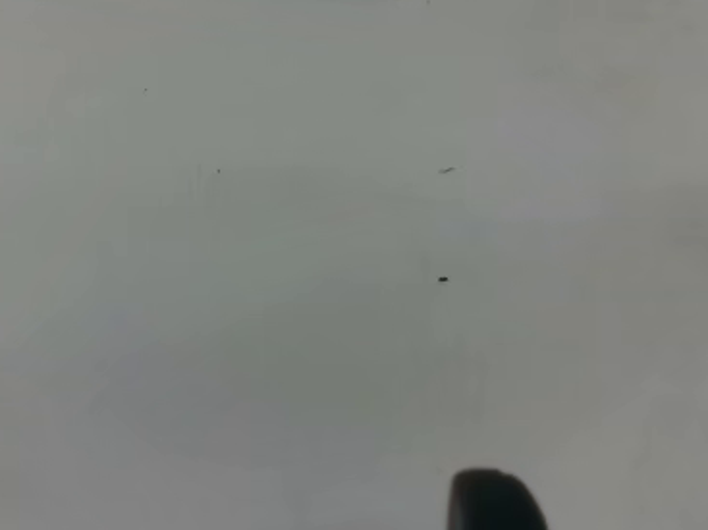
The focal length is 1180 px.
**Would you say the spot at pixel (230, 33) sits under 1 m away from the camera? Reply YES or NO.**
YES

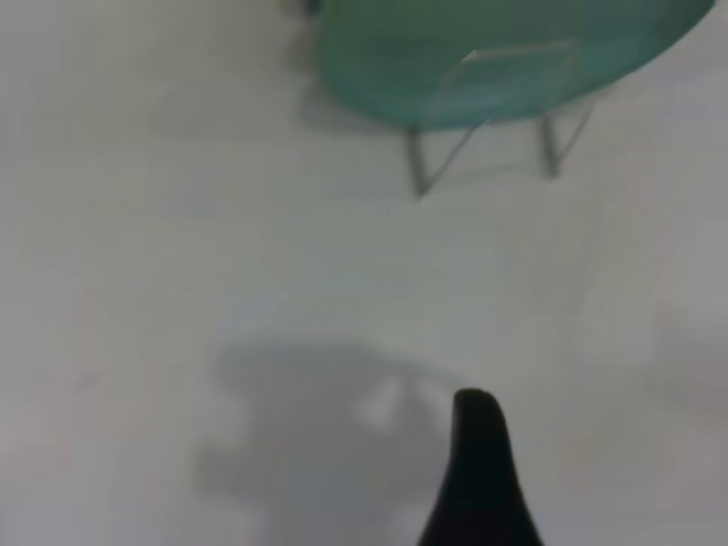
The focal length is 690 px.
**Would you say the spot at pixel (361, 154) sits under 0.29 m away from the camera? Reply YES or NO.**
NO

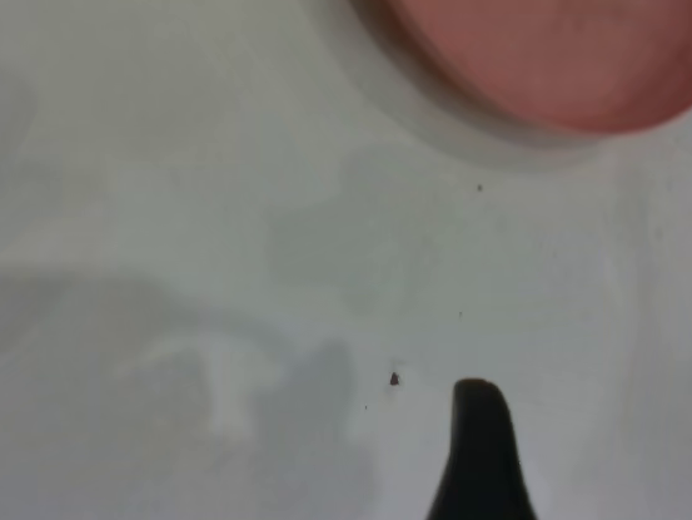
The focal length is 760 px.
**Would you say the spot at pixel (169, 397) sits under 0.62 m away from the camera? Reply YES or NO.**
YES

